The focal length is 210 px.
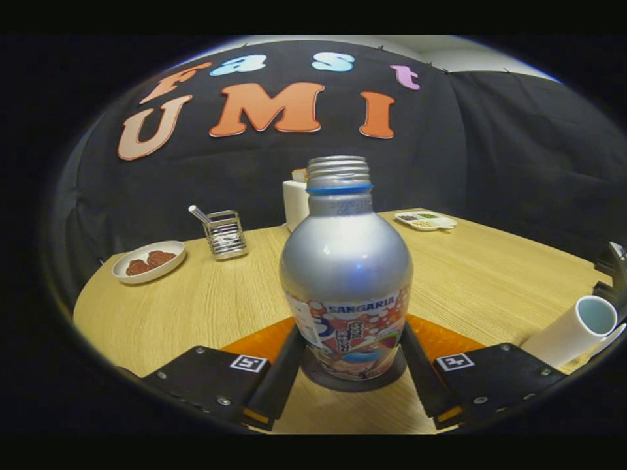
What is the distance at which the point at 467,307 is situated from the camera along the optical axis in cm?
17.3

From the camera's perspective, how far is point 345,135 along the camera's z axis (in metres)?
0.53

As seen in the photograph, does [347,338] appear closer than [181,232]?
Yes

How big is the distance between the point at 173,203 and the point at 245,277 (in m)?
0.40

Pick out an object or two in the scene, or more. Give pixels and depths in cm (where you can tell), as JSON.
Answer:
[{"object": "dark round coaster", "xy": [350, 380], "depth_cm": 11.3}, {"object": "plate", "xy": [148, 260]}, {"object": "wire holder", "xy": [225, 235]}, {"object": "orange mat", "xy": [445, 339], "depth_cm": 7.9}, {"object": "table", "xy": [216, 305], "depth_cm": 22.1}, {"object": "white container", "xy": [294, 203]}]

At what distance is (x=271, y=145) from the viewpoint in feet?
1.65

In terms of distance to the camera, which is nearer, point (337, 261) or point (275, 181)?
point (337, 261)

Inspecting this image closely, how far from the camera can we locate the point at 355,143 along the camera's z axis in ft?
1.78

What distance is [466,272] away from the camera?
0.24 metres

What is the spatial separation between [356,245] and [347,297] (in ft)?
0.07

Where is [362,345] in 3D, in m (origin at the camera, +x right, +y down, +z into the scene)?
(0.021, 0.059, 0.085)

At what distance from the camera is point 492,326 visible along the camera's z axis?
137mm

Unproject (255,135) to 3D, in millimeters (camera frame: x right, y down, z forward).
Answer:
(-158, -291, 481)

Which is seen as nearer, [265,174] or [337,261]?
[337,261]

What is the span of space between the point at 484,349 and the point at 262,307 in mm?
209

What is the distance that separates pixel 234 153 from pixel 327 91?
1.033 ft

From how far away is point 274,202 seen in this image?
56.6cm

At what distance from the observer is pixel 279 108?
46.2cm
